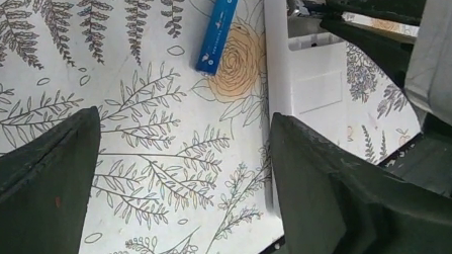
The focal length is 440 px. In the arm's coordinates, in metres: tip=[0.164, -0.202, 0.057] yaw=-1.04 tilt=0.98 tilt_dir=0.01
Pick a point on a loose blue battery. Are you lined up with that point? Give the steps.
Loose blue battery: pixel (217, 29)
Going straight down, the gripper lands at: (120, 107)
Error right in the image ≈ 0.046 m
Error up in the image ≈ 0.035 m
Image right, in the arm's axes = (cos(yaw), sin(yaw)) = (cos(-1.04), sin(-1.04)) = (0.506, -0.862)
Image up, in the arm's axes = (-sin(yaw), cos(yaw)) = (0.862, 0.506)
Move = error right × image right + error up × image up = 0.046 × (0.506, -0.862) + 0.035 × (0.862, 0.506) = (0.053, -0.022) m
Goal = tip + move = (0.164, -0.202) + (0.053, -0.022) = (0.217, -0.224) m
Distance to move = √(0.053² + (-0.022)²) = 0.057 m
Lined up (within 0.02 m)? 0.057 ≥ 0.02, so no
